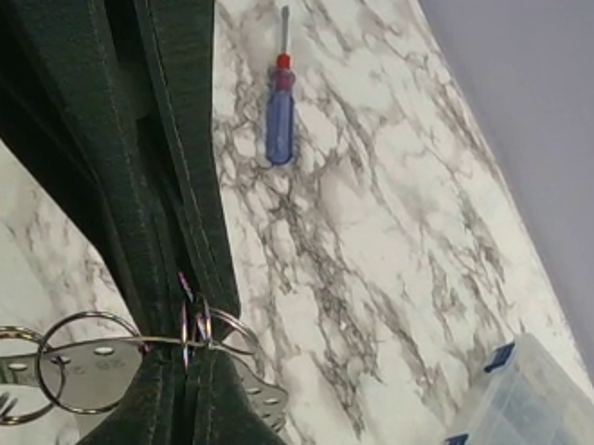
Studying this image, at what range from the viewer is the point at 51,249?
0.45 meters

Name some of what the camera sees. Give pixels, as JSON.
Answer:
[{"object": "thin wire keyring", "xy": [216, 328]}]

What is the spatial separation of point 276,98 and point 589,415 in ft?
1.29

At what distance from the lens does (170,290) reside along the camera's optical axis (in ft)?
0.46

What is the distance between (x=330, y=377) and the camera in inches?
21.09

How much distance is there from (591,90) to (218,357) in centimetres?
71.4

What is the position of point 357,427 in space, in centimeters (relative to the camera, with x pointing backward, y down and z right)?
(-52.8, 15.4, 4.5)

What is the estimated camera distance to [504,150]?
32.71 inches

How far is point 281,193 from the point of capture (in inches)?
23.66

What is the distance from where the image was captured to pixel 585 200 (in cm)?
75.8

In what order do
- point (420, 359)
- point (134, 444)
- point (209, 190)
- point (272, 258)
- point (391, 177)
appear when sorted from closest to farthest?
point (134, 444)
point (209, 190)
point (272, 258)
point (420, 359)
point (391, 177)

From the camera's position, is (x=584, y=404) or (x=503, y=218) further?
(x=503, y=218)

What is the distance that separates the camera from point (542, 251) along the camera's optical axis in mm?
792

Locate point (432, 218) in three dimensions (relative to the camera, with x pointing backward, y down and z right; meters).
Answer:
(-0.707, -0.002, 0.131)

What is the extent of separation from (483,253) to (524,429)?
20.6cm

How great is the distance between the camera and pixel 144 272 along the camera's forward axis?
0.14 m

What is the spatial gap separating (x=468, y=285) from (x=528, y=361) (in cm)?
10.2

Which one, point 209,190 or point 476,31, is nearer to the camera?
point 209,190
